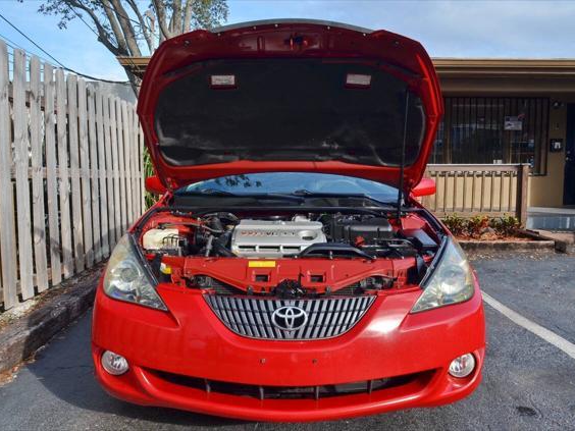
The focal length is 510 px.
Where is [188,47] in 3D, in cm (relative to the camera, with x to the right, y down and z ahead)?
(-59, -99, 299)

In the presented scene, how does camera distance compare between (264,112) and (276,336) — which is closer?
(276,336)

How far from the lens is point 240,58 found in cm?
315

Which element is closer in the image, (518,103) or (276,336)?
(276,336)

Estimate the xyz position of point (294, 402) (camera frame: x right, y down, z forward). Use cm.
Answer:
(3, 83, 225)

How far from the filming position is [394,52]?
9.85 feet

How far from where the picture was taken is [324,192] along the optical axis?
3999mm

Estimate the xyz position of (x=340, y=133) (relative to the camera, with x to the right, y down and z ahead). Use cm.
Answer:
(38, -58, 362)

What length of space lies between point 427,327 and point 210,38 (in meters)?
1.98

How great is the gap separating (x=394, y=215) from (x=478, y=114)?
845 centimetres

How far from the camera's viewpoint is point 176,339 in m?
2.27

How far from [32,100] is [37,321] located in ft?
6.76

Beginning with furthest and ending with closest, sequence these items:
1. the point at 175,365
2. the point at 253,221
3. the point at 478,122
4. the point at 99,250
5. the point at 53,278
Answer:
the point at 478,122, the point at 99,250, the point at 53,278, the point at 253,221, the point at 175,365

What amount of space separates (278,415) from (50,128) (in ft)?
12.9

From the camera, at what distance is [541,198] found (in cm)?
1110

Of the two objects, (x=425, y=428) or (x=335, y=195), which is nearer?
(x=425, y=428)

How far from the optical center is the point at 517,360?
11.4 ft

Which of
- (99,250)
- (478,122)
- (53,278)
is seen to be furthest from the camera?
(478,122)

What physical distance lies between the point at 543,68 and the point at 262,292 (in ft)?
28.5

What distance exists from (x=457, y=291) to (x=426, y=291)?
189mm

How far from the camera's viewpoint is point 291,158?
3.73 m

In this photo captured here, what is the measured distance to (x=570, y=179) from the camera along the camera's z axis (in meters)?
11.2

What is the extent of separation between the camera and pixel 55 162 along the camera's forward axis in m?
5.11
